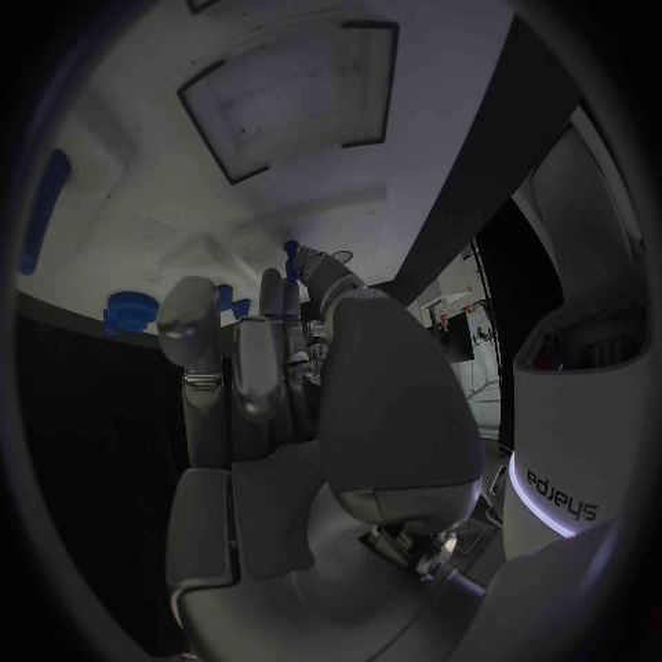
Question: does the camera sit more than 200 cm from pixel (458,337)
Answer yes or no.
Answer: no

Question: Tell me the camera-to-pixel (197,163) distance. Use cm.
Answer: 6.3

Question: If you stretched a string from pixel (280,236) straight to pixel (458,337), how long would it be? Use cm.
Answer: 177.8

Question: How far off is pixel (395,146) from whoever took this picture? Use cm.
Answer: 7.7

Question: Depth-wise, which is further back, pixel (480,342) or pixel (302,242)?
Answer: pixel (480,342)

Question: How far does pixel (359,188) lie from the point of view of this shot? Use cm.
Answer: 10.3

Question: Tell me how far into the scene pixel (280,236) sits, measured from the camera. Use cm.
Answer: 12.3

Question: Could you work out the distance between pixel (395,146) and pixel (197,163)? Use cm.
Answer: 10.2

